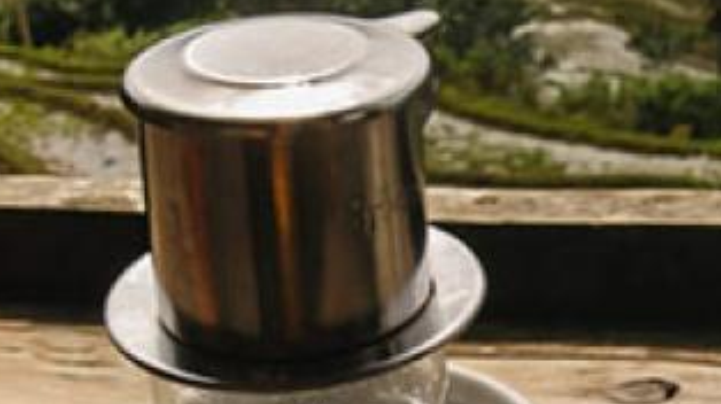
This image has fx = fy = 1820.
Depth reading at the filter lid?
(a) 1.007 metres (b) 0.643 metres (c) 0.262 metres (d) 0.411 metres
Answer:
d
Quick one: depth of pixel <288, 189>?
(a) 0.097 metres (b) 0.395 metres (c) 0.195 metres
Answer:
b
Say the depth of the stainless steel coffee filter at <285, 182>.
(a) 0.394 metres (b) 0.626 metres (c) 0.995 metres (d) 0.248 metres
Answer:
a
Quick check: how far is the stainless steel coffee filter at <285, 182> from the filter lid at <281, 67>?
(a) 0.017 metres (b) 0.030 metres
Answer:
b
How far from the camera would you say pixel <347, 198> is?
(a) 1.802 metres (b) 3.829 metres (c) 0.848 metres (d) 0.399 metres
Answer:
d
Distance of pixel <347, 198> relative to pixel <288, 189>?
(a) 0.014 metres (b) 0.024 metres
Answer:
a
